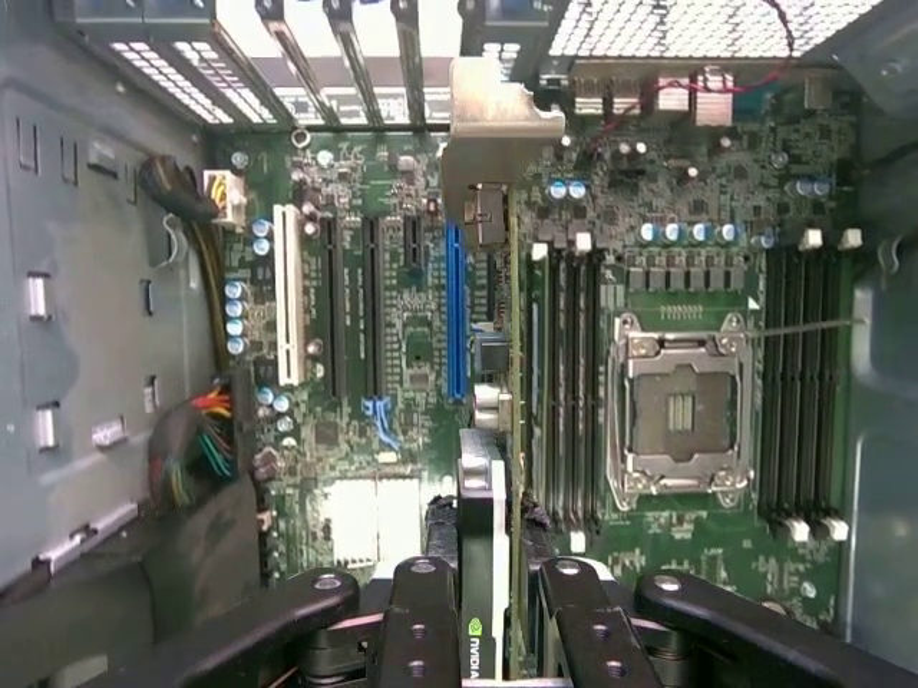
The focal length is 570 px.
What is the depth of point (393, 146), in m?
0.279
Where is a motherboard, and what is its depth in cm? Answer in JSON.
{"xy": [674, 261], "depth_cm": 28.7}
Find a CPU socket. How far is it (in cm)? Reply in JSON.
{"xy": [680, 386], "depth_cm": 29.0}
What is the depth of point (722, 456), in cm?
29.1
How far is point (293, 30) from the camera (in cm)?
17.9
